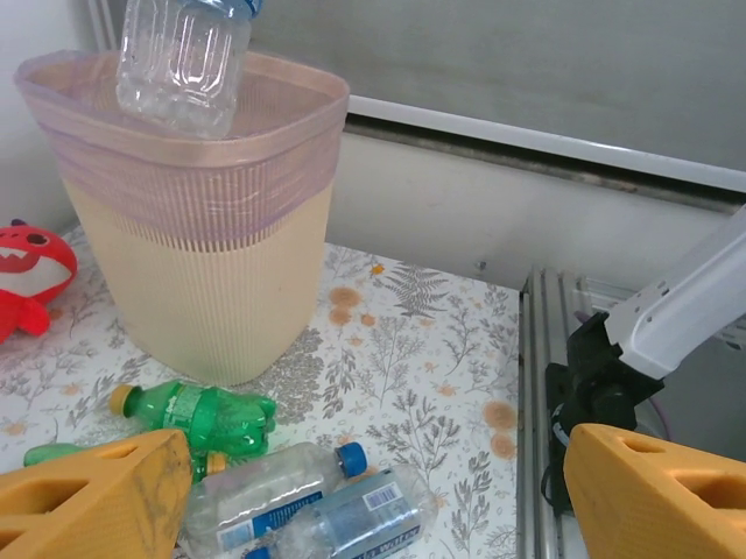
Q: Which vertical way does the arm shift, in its camera's picture, to aim straight at the blue label at x=239, y=535? Tell me briefly.
A: Nudge it down.
Q: To grab the blue label at x=239, y=535, do I steer left or right? Tell me briefly.
A: Left, that's it.
Q: How far forward along the tool axis does the blue label at x=239, y=535 sit relative to the gripper's fingertips? A rough figure will do. Tell me briefly.
A: Something like 175 mm.
Q: to reach the bin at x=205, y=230 do the jaws go right? (Y/N)
A: N
